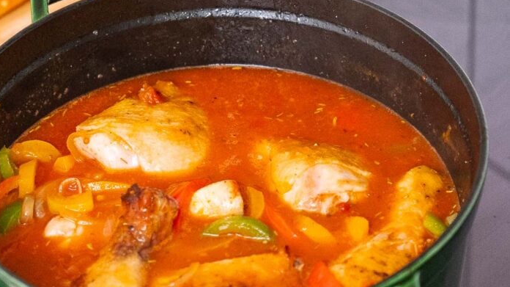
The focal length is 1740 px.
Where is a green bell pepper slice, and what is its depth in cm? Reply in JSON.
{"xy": [239, 228], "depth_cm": 91.3}
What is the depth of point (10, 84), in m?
0.938
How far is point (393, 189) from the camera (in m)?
0.942
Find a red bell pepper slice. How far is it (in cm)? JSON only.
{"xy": [185, 196], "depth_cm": 93.4}
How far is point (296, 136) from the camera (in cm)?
98.0
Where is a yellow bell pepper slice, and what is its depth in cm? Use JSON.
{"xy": [34, 151], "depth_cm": 97.3}
